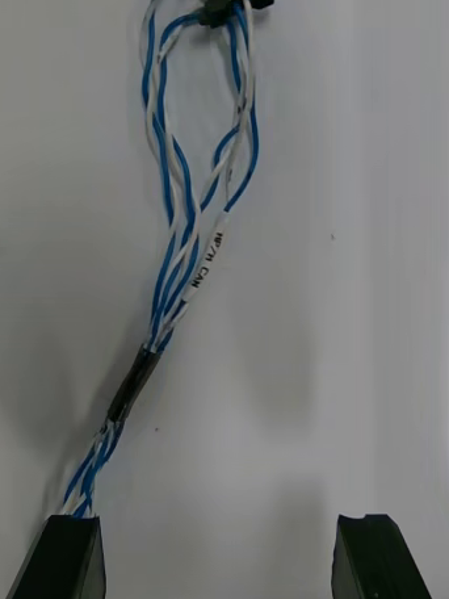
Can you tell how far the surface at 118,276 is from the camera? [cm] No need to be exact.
11 centimetres
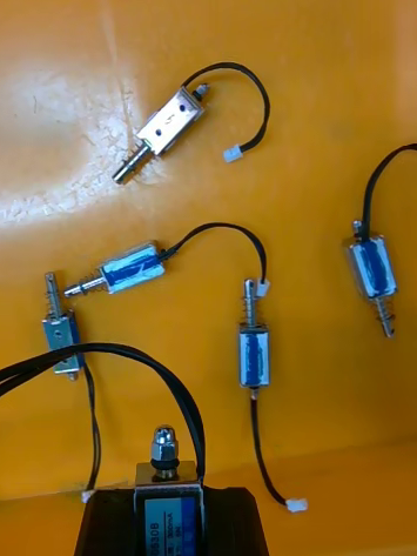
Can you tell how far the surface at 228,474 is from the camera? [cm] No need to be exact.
26 centimetres
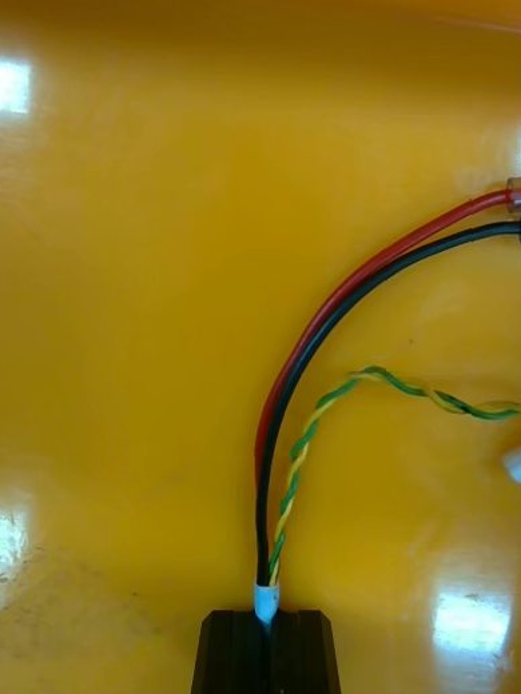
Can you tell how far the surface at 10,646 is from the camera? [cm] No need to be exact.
10 centimetres
